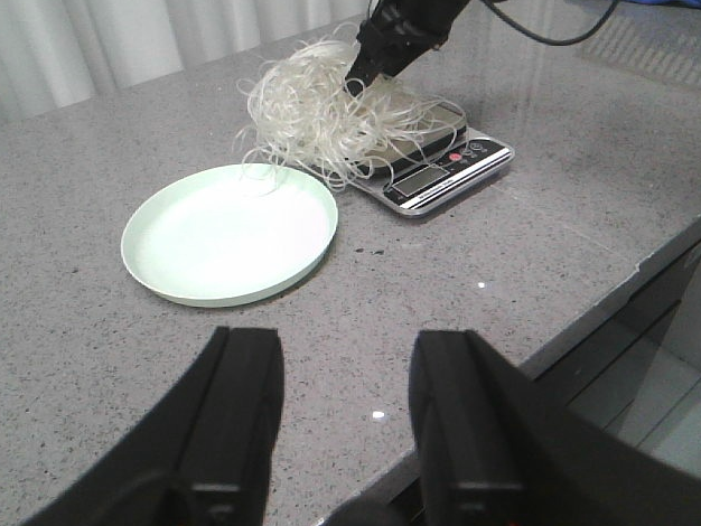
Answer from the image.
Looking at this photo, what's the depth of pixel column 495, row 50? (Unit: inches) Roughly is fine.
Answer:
Close to 30in.
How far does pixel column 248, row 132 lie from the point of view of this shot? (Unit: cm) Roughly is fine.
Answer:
The depth is 64cm.
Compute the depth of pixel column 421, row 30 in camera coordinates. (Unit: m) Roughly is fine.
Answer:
Roughly 0.47m from the viewpoint.
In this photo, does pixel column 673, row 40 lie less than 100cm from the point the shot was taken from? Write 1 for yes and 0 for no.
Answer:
1
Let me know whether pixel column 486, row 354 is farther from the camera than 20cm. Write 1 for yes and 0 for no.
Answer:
0
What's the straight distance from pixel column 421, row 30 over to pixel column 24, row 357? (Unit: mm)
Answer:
Looks like 404mm.
